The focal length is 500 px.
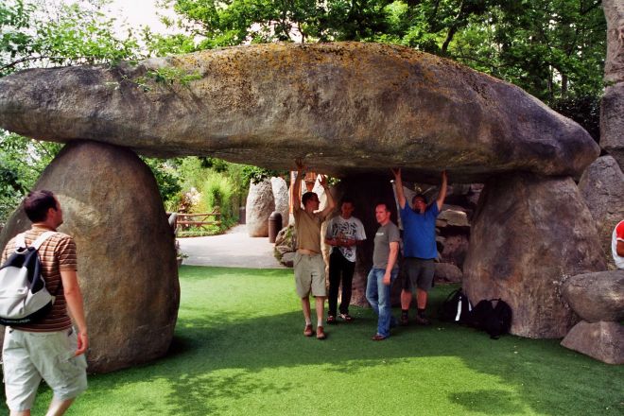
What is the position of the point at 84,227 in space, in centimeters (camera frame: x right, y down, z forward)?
(-208, 18, 461)

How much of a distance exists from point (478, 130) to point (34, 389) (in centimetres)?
464

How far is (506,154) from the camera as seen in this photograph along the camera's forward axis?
5.68 m

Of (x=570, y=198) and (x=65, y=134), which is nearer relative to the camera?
(x=65, y=134)

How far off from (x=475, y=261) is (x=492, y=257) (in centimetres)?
30

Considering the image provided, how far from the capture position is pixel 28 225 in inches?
182

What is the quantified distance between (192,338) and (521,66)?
7.92m

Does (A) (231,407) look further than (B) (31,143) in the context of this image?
No

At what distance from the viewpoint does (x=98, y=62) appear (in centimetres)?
483

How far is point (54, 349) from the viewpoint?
287 cm

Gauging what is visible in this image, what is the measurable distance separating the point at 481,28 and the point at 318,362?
16.7 metres

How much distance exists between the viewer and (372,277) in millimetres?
5988

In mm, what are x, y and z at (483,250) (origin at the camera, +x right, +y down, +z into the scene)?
(2218, 544, 6492)

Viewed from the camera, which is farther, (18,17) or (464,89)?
(464,89)

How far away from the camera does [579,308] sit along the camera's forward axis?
5.39m

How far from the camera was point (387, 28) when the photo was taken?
31.4 ft

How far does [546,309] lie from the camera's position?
5.82 meters

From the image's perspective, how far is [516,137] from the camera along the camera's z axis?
18.9 feet

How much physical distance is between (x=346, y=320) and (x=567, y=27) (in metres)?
13.1

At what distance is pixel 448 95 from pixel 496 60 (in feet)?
21.5

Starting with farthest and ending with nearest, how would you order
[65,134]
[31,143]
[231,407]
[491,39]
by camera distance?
[491,39]
[31,143]
[65,134]
[231,407]

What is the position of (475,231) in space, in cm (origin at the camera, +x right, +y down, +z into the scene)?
(222, 32, 684)

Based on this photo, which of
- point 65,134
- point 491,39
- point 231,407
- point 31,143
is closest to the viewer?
point 231,407
